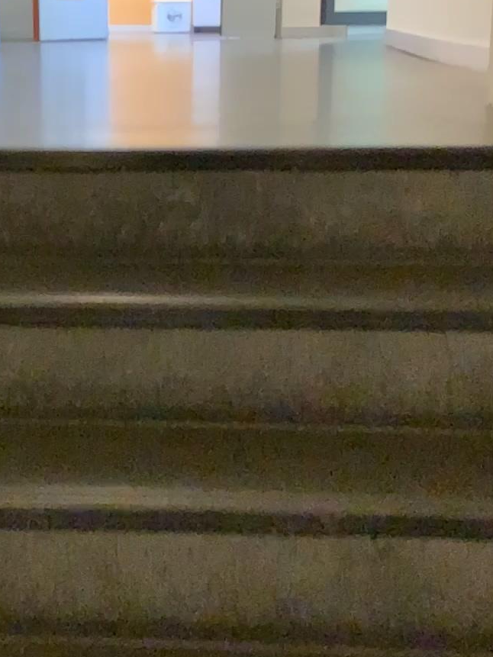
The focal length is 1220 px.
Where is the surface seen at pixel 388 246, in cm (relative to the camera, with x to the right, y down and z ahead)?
(21, -12, 182)

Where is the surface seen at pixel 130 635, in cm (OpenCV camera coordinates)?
(-13, 34, 137)

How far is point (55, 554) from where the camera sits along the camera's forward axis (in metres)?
1.39

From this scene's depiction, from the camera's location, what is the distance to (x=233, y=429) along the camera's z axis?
156 cm

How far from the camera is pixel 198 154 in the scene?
181cm

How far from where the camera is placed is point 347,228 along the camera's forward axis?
1.83 metres

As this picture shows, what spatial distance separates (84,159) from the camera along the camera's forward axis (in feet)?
5.96

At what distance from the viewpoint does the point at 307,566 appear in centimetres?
139

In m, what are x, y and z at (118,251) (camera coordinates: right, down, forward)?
(-0.19, -0.11, 1.80)

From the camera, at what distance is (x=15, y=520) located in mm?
1383

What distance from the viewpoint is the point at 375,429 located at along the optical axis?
1.57m

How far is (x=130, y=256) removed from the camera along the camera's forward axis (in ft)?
5.91
